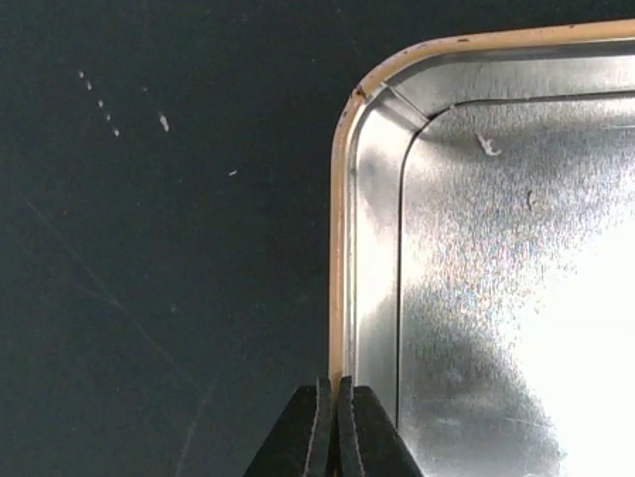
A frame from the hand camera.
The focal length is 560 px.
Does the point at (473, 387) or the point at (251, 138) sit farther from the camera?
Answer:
The point at (251, 138)
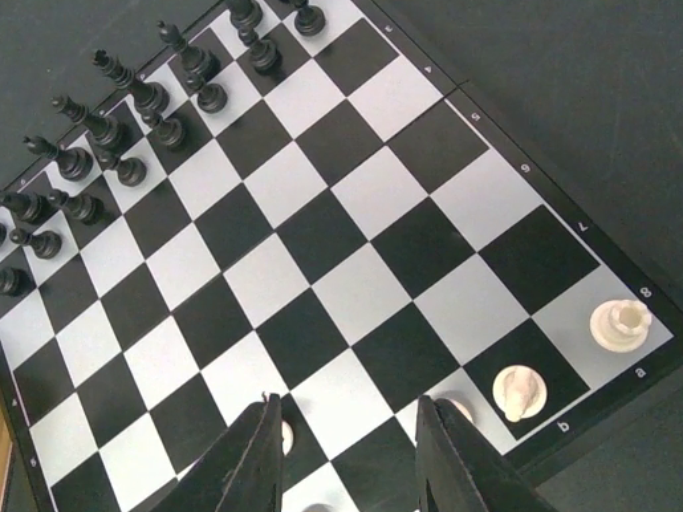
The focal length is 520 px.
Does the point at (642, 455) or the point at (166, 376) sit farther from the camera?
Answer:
The point at (166, 376)
